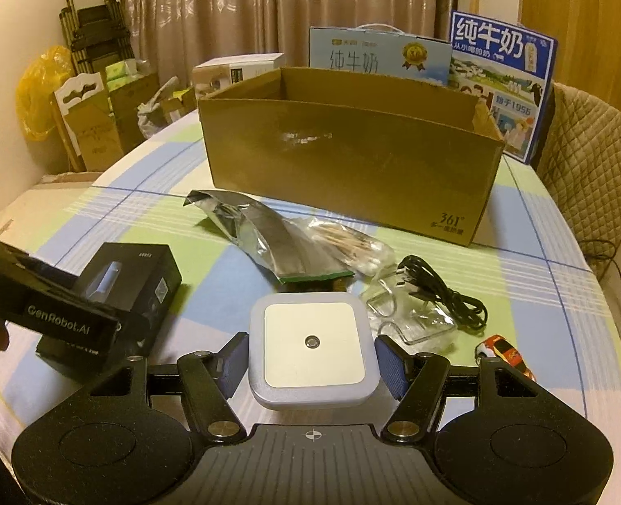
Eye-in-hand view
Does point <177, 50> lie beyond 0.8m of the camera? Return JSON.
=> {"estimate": true}
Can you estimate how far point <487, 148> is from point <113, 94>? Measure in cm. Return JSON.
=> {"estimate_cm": 124.0}
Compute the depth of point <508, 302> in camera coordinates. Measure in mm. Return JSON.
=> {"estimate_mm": 248}
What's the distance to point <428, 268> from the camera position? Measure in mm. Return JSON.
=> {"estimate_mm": 212}
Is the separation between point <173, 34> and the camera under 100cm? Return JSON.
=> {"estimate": false}
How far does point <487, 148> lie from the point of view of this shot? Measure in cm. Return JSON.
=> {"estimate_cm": 23.0}
